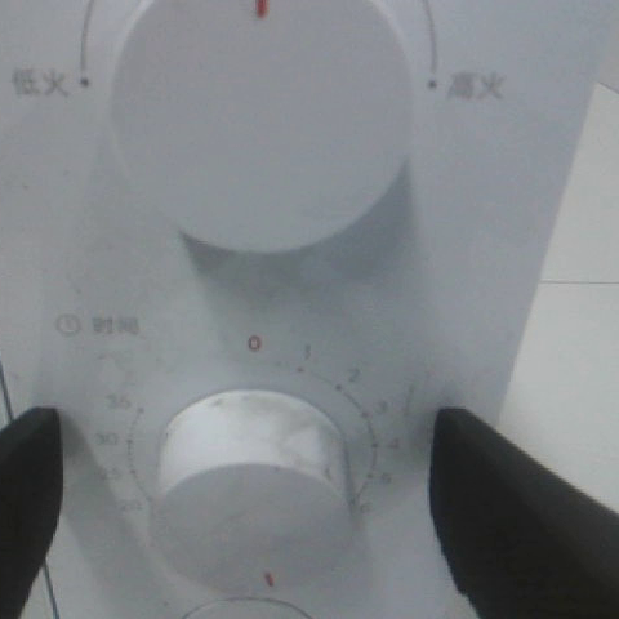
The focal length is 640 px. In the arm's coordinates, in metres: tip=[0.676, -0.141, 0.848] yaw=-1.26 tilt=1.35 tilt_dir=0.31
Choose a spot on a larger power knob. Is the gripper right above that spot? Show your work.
Larger power knob: pixel (261, 123)
Spot straight below the gripper: (250, 453)
Gap right in the image: about -0.002 m
Gap up in the image: about -0.008 m (measured in the arm's xy plane; from this camera angle, the point appears above the landing spot)
Image right, in the arm's axes = (cos(yaw), sin(yaw)) = (cos(-1.26), sin(-1.26)) = (0.306, -0.952)
Image up, in the arm's axes = (-sin(yaw), cos(yaw)) = (0.952, 0.306)
Move = gap right * image right + gap up * image up = -0.002 * (0.306, -0.952) + (-0.008) * (0.952, 0.306) = (-0.008, -0.001) m
Target = tip + move = (0.676, -0.141) + (-0.008, -0.001) = (0.668, -0.142) m
Length of the move = sqrt((-0.008)^2 + (-0.001)^2) = 0.008 m
Lined up (within 0.02 m)? 0.008 < 0.02, so yes
